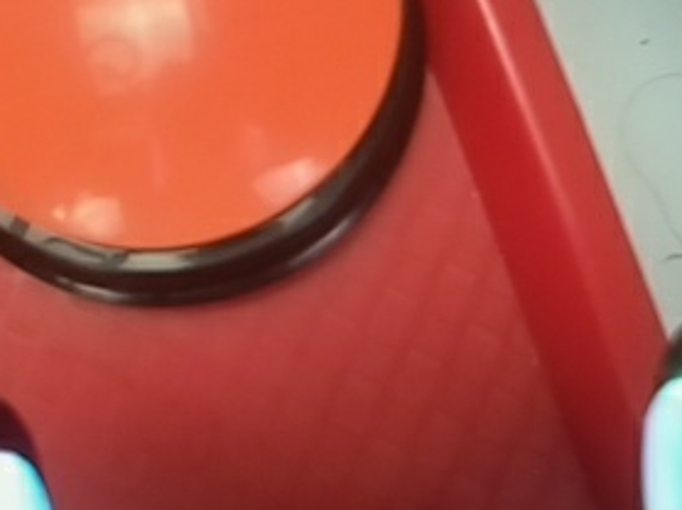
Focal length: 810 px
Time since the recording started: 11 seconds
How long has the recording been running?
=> 11 seconds
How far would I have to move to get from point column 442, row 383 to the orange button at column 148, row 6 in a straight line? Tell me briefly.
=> Looks like 8 cm.
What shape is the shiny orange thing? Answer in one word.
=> Round
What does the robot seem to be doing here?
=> It seems to be reaching toward a big button, perhaps to press it.
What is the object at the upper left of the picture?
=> It looks like a big, shiny orange push button with a black rim.
